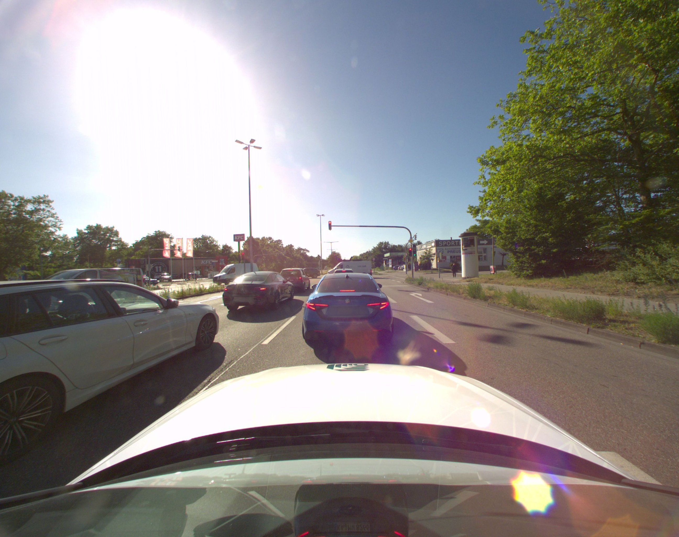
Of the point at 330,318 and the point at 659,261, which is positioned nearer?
the point at 330,318

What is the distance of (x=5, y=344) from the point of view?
2.09 m

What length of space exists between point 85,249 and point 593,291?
103m

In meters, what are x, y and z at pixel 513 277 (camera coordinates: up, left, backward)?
(-0.67, -11.02, -16.54)

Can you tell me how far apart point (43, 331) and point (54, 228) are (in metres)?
30.0

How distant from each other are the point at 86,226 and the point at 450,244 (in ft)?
342

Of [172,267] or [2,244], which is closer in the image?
[2,244]

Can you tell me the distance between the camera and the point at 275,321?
7.32 m

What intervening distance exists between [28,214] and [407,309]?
30.7 metres

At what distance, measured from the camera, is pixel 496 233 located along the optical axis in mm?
17484

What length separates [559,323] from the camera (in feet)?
21.4

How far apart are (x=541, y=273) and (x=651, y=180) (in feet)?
19.1

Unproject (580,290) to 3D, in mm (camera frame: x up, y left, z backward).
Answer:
(-987, -9912, -10654)

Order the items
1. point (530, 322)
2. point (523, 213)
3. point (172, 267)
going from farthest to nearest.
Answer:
point (172, 267) > point (523, 213) > point (530, 322)

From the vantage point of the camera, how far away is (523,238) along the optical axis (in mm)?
14836

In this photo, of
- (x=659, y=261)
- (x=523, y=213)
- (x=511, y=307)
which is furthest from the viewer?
(x=523, y=213)

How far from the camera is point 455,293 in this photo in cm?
1310

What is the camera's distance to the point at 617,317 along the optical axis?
607 cm

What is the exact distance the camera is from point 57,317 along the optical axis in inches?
101

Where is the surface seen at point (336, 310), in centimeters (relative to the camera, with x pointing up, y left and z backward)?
(-80, 15, -475)

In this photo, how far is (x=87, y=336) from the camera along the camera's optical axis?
2708mm

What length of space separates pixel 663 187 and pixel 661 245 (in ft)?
13.9

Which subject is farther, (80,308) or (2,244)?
(2,244)
